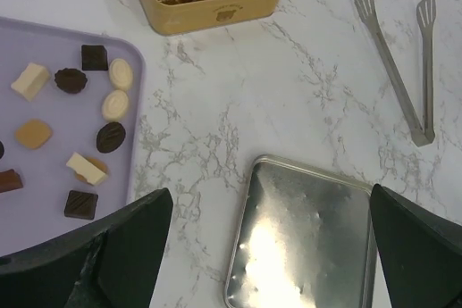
Would turning the camera right swing it away from or toward the lilac board @ [21, 219]? away from
As a diptych made by cutting this image in two, which panel omits the lilac board @ [21, 219], right or left? right
